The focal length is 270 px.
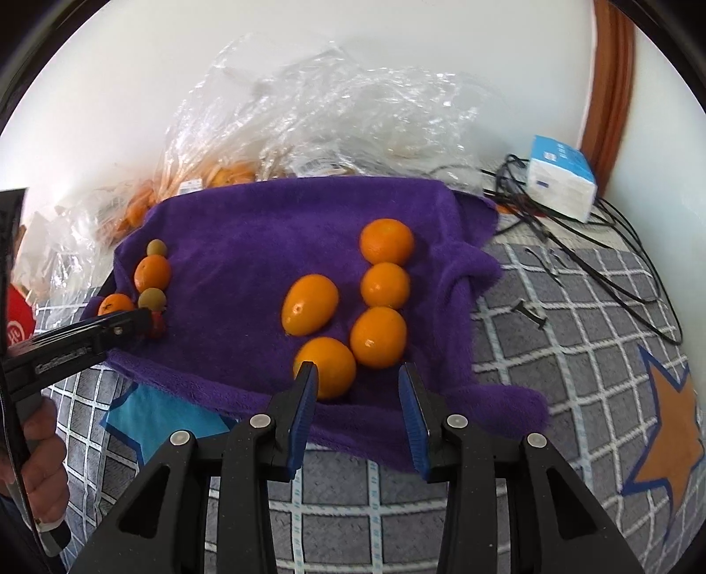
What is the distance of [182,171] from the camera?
0.293 meters

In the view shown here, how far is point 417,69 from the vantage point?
205 mm

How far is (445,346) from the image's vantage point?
14.2cm

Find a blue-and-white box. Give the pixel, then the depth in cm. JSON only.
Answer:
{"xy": [560, 177], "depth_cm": 22.0}

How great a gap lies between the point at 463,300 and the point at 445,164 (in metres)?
0.216

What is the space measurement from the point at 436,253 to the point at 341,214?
0.105m

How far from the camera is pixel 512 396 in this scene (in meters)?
0.109

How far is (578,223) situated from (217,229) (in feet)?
1.374

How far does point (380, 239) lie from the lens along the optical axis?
0.188m

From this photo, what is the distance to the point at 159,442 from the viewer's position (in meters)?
0.135

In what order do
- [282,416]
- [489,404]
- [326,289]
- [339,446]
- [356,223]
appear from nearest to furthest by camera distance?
1. [282,416]
2. [489,404]
3. [339,446]
4. [326,289]
5. [356,223]

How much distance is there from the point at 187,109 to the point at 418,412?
16.43 inches

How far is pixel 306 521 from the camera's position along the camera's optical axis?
0.109m

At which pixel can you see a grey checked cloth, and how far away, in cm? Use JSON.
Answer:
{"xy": [574, 353], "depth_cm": 14.6}

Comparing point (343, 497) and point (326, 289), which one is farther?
point (326, 289)

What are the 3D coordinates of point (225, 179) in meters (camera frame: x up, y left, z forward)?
(0.147, 0.162, 0.281)

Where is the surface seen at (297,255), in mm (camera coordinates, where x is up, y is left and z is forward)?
(37, 51, 221)

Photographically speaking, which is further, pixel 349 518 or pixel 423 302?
pixel 423 302

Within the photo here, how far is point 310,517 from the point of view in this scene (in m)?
0.111
